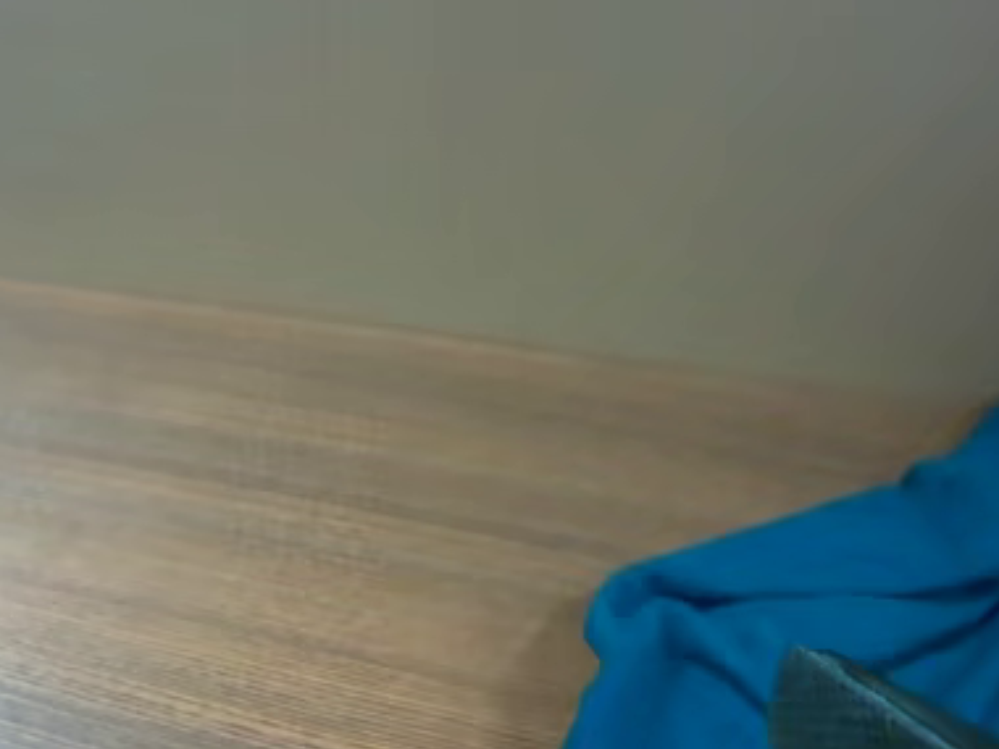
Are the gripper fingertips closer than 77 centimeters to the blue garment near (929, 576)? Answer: yep
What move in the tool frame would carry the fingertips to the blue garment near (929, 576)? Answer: 23.8 centimeters to the right, 16.3 centimeters down, 23.0 centimeters forward
